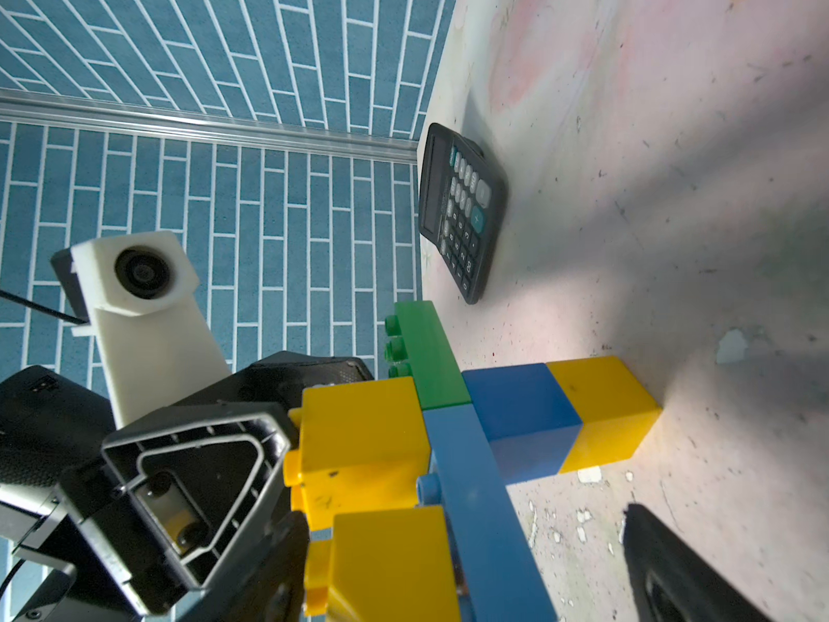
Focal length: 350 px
The approach-axis offset between the TCP and the black calculator is 28.1 centimetres.
Getting the TCP in line with the black calculator takes 0.2 centimetres to the right and 2.7 centimetres up.
